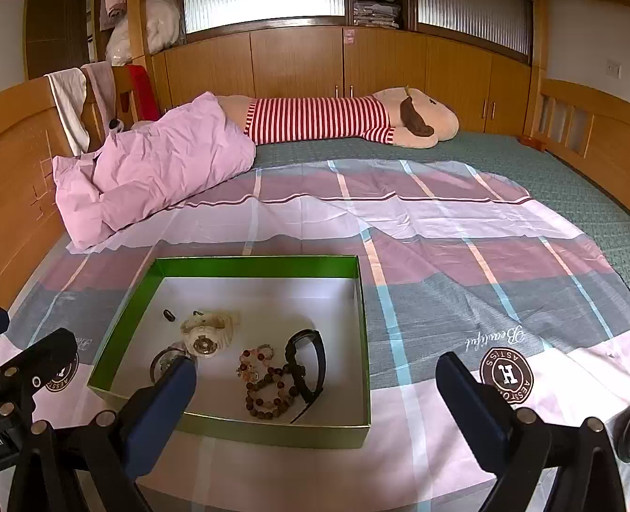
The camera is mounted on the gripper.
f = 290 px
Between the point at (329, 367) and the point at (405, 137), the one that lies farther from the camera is the point at (405, 137).
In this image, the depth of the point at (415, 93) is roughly 95.0 centimeters.
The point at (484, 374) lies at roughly 27.6 centimeters from the camera.
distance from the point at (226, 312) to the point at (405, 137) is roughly 85.2 centimeters
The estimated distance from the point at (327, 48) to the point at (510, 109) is 102.5 centimeters.
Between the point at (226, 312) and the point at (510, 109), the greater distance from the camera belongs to the point at (510, 109).
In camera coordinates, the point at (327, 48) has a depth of 99.8 centimeters.
